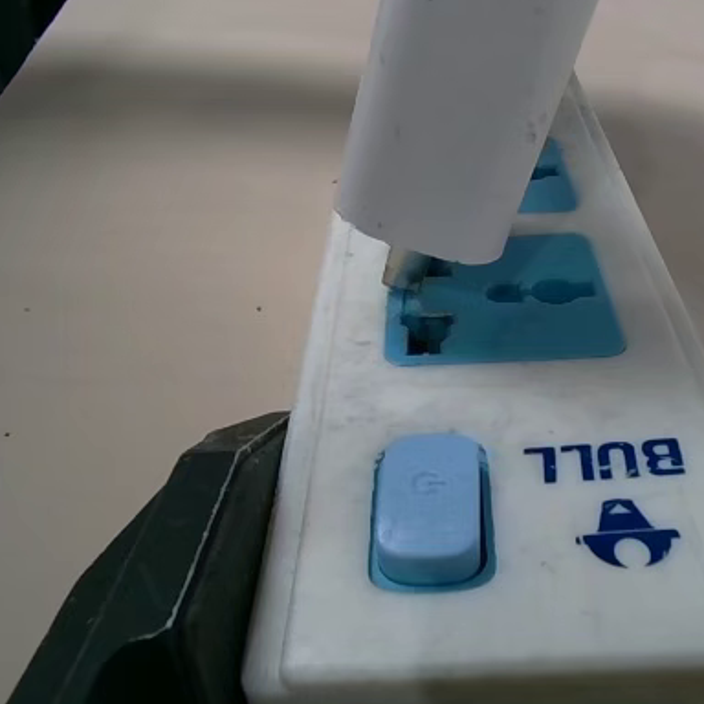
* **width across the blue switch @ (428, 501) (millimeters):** 11
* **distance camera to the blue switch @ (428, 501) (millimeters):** 73
